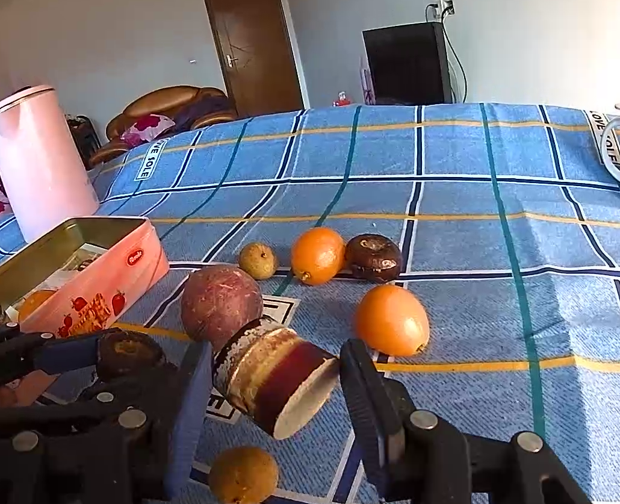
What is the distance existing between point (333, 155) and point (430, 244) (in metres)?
0.188

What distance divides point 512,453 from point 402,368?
0.108m

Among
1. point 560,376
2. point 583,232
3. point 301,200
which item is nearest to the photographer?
point 560,376

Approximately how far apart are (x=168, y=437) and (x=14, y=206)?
0.534m

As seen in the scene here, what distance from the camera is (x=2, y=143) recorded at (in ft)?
1.163

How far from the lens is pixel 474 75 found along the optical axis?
1408 millimetres

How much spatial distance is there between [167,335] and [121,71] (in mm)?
4425

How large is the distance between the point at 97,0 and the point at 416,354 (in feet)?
15.704

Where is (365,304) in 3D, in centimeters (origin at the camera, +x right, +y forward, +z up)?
(2.8, 18.3, -2.6)

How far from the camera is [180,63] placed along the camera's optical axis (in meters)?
3.698

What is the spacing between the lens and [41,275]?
1.021 feet

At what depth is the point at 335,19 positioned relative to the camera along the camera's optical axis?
2.668m

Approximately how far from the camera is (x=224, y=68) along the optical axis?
12.922 ft

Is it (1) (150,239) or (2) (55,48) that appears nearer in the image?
(1) (150,239)

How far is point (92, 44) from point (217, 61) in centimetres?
154.3

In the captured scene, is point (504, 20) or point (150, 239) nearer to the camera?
point (150, 239)

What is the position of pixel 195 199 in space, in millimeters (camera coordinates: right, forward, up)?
(-136, 426, 64)

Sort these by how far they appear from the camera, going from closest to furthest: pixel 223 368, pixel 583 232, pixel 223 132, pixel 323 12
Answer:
pixel 223 368
pixel 583 232
pixel 223 132
pixel 323 12

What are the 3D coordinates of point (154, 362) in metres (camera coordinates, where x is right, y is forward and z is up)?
(-0.076, 0.165, -0.055)

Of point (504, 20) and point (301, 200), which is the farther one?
point (504, 20)

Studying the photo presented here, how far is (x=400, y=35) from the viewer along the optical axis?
1552mm

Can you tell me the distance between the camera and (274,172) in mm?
422

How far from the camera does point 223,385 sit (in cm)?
11.0
